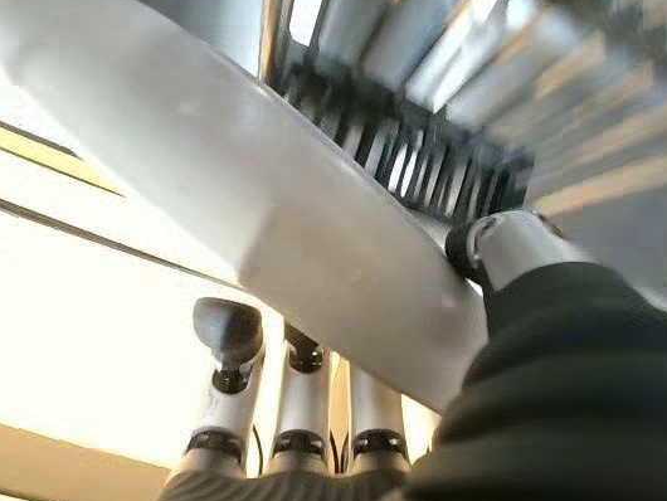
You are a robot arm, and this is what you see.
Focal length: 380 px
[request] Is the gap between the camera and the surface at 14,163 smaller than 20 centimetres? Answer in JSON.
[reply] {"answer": false}
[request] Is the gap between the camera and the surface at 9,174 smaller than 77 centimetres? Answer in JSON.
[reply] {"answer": true}
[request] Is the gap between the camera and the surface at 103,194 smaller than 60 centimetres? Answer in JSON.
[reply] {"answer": true}
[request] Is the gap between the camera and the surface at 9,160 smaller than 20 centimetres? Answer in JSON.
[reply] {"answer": false}
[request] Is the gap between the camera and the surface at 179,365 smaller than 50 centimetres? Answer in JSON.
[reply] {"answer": true}
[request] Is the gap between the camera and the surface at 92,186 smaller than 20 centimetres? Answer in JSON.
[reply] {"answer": false}
